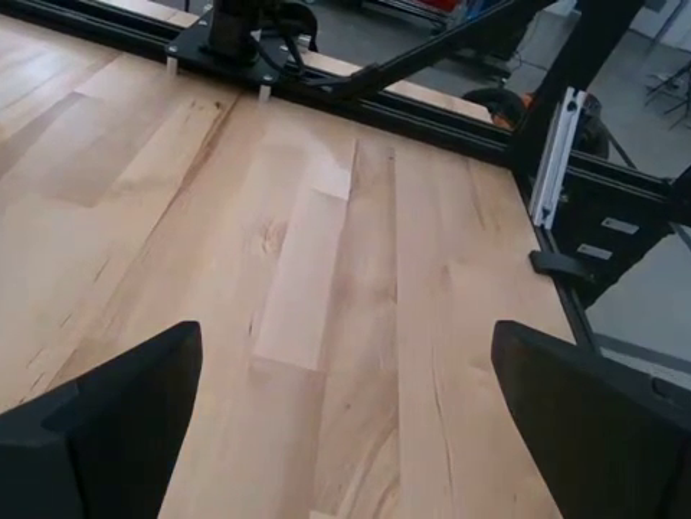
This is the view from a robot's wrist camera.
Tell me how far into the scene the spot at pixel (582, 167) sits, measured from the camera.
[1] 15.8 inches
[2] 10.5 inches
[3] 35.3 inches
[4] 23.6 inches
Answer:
[4]
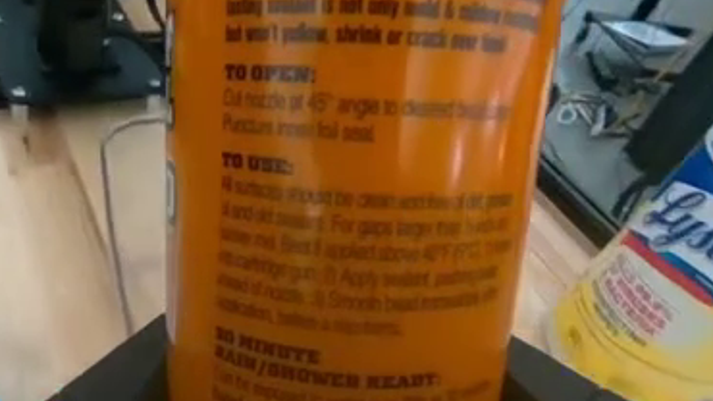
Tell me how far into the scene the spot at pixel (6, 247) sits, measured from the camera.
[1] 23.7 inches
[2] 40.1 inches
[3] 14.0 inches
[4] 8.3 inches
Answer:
[3]
